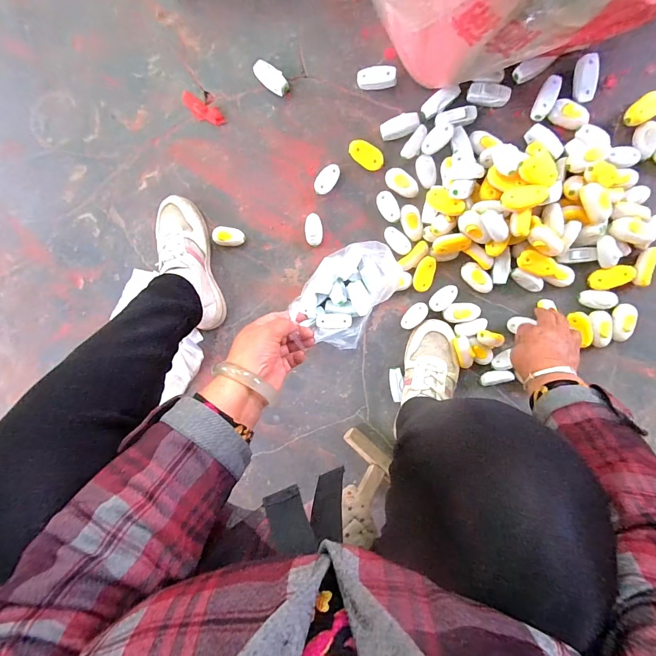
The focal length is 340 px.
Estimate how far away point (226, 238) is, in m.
0.610
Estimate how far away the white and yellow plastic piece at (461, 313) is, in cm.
57.8
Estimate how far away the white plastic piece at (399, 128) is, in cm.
55.7
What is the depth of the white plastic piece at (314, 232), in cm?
61.0
